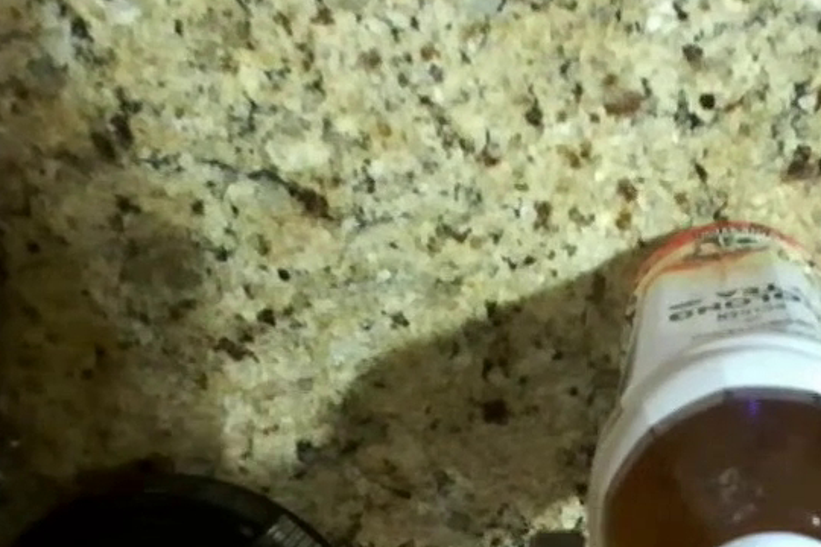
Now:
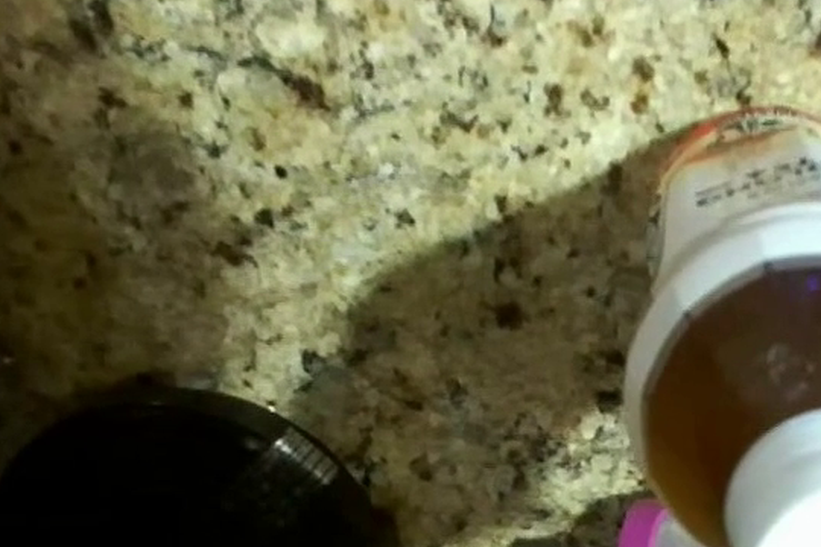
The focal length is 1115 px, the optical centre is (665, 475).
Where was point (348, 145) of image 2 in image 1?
[349, 252]
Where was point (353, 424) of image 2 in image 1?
[343, 511]
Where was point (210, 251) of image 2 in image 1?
[213, 346]
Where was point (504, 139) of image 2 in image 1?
[495, 249]
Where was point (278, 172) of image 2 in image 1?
[281, 275]
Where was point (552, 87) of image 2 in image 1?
[542, 204]
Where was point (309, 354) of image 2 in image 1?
[304, 444]
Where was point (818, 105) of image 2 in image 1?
[790, 225]
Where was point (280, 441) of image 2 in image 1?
[273, 528]
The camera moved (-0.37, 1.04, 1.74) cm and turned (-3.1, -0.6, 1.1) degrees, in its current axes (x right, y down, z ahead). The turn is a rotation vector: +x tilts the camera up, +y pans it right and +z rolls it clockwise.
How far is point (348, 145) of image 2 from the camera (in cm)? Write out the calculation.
Same point in image 1: (349, 252)
Lens distortion: small
Without the rotation = (349, 252) rotated by (3.1, 0.6, -1.1) degrees = (353, 195)
Shift in y = 195 - 145 = 50 px
Pixels from centre = 195 - 475 = -280 px
Depth = (focal length × move down - pixels from centre × move ahead) / shift = (1115 × 1.04 - (-280) × 1.74) / 50 = (1159.6 - (-487.2)) / 50 = 1646.8 / 50 = 32.9 cm
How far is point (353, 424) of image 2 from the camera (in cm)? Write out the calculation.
Same point in image 1: (343, 511)
Lens distortion: small
Without the rotation = (343, 511) rotated by (3.1, 0.6, -1.1) degrees = (356, 457)
Shift in y = 457 - 424 = 33 px
Pixels from centre = 457 - 475 = -18 px
Depth = (focal length × move down - pixels from centre × move ahead) / shift = (1115 × 1.04 - (-18) × 1.74) / 33 = (1159.6 - (-31.32)) / 33 = 1190.92 / 33 = 36.1 cm
